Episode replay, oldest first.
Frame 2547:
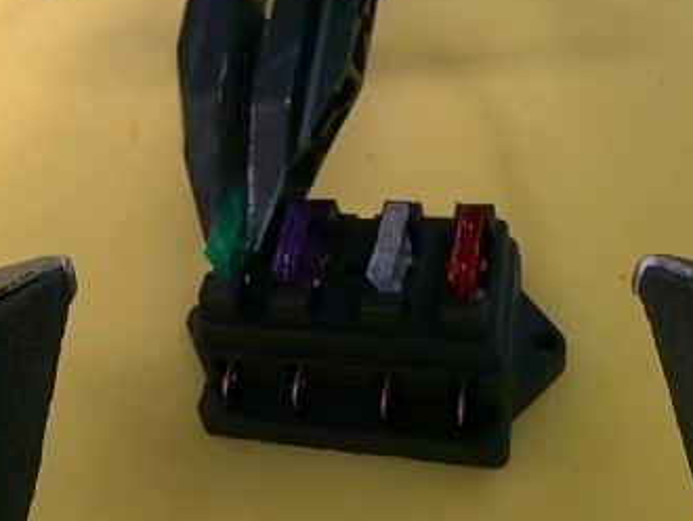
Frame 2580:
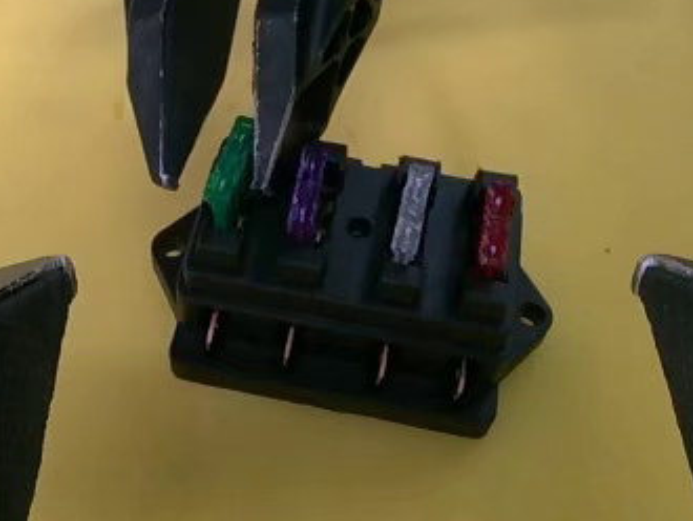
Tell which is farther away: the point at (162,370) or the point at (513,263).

point at (162,370)

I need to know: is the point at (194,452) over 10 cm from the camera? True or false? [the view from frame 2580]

true

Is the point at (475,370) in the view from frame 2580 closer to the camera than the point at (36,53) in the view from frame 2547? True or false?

true

